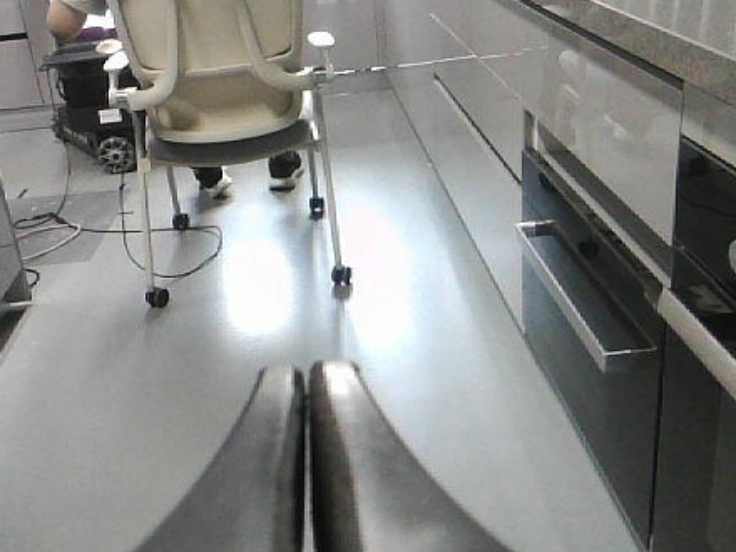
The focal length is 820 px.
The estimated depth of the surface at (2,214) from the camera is 2.1 meters.
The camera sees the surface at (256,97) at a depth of 2.0 meters.
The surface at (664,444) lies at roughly 1.1 meters from the camera.
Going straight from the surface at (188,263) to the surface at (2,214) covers 0.5 meters.
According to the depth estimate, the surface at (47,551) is 1.4 meters from the camera.
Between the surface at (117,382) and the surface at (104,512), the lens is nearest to the surface at (104,512).
